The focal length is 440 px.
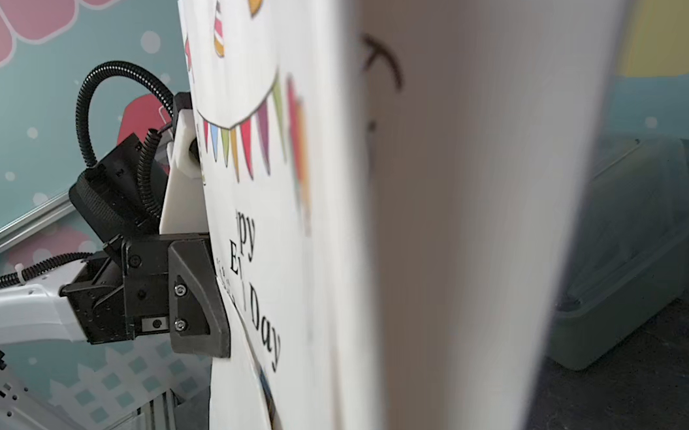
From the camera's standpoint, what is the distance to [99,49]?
644mm

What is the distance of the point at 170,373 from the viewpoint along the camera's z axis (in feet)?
2.676

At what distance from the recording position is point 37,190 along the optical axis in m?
0.638

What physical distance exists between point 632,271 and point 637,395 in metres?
0.132

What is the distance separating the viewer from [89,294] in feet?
1.079

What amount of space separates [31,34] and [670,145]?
0.827 m

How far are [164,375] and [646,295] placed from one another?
0.772 metres

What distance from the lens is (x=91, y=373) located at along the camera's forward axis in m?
0.742

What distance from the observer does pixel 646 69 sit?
617 millimetres

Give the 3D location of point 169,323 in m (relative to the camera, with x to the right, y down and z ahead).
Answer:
(-0.114, 0.066, 0.266)

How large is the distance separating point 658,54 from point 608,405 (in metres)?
0.374

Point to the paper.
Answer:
(415, 227)

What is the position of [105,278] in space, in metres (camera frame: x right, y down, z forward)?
(-0.203, 0.050, 0.338)

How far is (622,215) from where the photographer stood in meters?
0.565

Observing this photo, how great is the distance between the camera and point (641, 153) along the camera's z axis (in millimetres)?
574
